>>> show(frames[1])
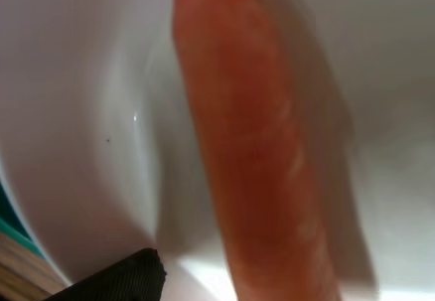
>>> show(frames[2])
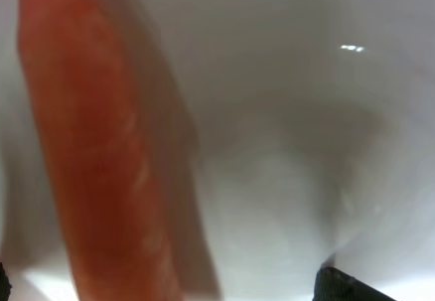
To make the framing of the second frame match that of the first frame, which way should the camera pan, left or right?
Left
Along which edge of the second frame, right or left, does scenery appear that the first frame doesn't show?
Right
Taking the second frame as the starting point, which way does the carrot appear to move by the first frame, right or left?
Right
